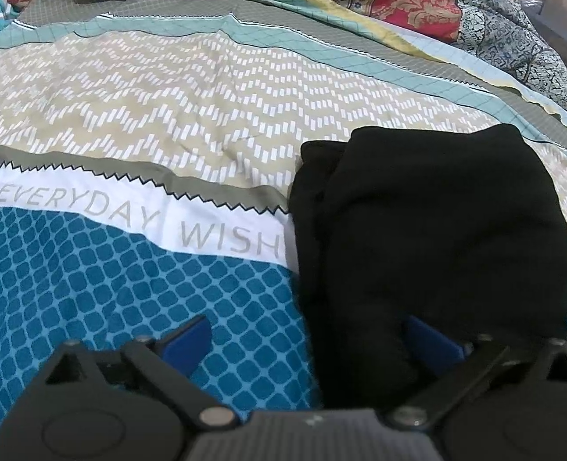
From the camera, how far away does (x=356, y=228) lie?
0.164 meters

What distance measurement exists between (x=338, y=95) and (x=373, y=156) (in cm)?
19.2

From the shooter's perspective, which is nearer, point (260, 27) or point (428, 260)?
point (428, 260)

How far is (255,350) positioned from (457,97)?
18.45 inches

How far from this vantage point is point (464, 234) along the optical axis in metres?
0.155

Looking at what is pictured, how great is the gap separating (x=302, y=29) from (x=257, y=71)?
193mm

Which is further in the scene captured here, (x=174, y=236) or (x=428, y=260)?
(x=174, y=236)

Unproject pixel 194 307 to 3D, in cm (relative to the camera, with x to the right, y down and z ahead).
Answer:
(-4.9, 4.1, 16.8)

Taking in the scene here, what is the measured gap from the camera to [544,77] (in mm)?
609

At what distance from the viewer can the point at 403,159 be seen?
179 mm

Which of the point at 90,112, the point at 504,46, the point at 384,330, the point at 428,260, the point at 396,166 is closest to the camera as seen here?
the point at 384,330

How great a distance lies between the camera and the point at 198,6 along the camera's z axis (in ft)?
1.482

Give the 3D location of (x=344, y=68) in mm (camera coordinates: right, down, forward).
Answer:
(79, -223, 403)

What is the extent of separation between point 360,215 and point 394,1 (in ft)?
2.051

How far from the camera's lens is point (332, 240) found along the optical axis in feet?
0.556

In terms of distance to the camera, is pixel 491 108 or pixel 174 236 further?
pixel 491 108

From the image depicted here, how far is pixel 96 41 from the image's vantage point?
333 mm

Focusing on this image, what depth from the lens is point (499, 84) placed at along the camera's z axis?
0.545m

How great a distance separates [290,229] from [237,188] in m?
0.048

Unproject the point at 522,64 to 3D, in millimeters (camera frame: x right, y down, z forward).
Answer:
(622, -458, 613)

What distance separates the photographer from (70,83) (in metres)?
0.265

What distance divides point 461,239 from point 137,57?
37.2cm

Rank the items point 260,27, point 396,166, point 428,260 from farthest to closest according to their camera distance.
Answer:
point 260,27 > point 396,166 > point 428,260
